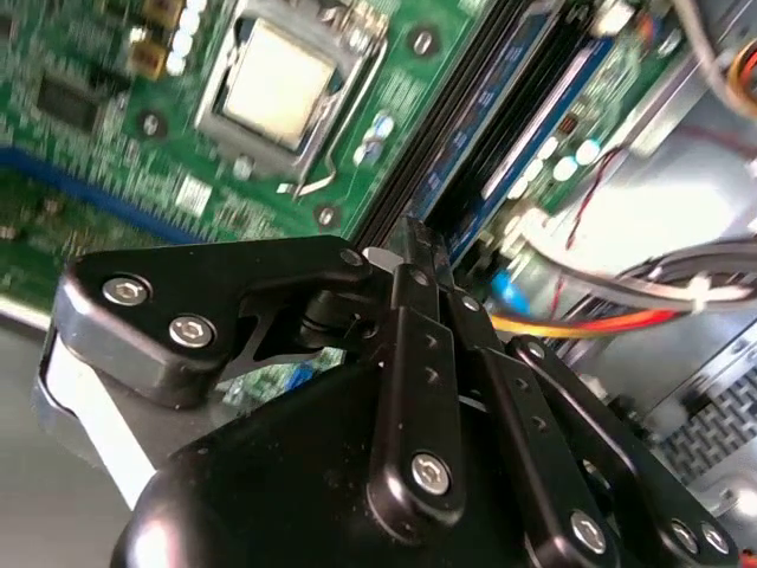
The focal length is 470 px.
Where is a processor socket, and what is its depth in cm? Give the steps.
Pixel: (278, 88)
Edge pixels: (219, 53), (335, 120)
Apparent size = sqrt((335 - 219)^2 + (120 - 53)^2) = 134 px
Real size ≈ 4.5 cm
Distance = focal length * real size / apparent size = 470 * 4.5 / 134 = 15.8 cm
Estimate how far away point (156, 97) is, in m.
0.172
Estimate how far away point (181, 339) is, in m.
0.074
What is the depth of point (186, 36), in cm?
15.7
